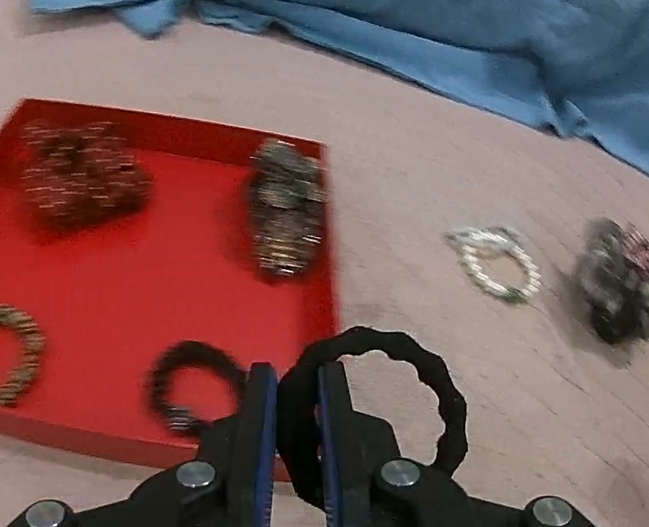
depth separation the spot at [7, 288] to the spot at [529, 122] (inches) ... 12.6
range delta the spot at [607, 148] minus the spot at [596, 482] (inches) ... 12.8
the spot at [431, 77] depth estimate (inches) ... 21.8
sensor-to-spot at [93, 126] distance (inches) ... 12.2
the spot at [318, 114] z distance from camera (inches) ... 17.5
